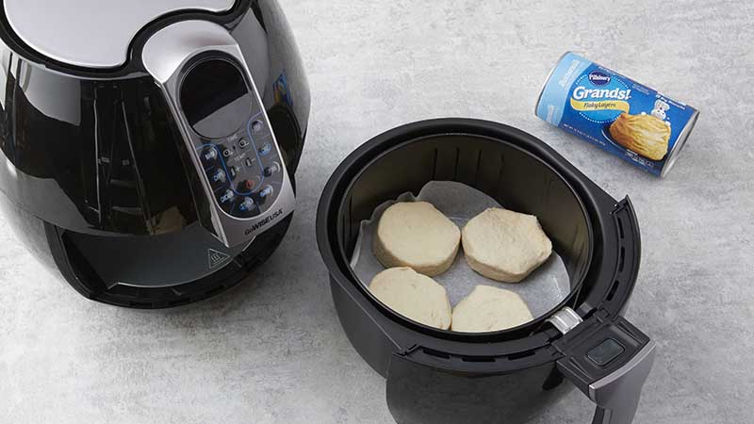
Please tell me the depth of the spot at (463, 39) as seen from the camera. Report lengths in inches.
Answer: 56.6 inches
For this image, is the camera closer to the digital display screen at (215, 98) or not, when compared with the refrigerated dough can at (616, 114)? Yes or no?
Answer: yes
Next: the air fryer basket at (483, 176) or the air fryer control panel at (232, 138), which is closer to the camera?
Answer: the air fryer control panel
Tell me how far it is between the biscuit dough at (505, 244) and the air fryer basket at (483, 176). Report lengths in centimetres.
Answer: 7.2 centimetres
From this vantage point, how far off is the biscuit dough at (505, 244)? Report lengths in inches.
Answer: 48.1 inches
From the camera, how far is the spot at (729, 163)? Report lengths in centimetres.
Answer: 133.7 centimetres
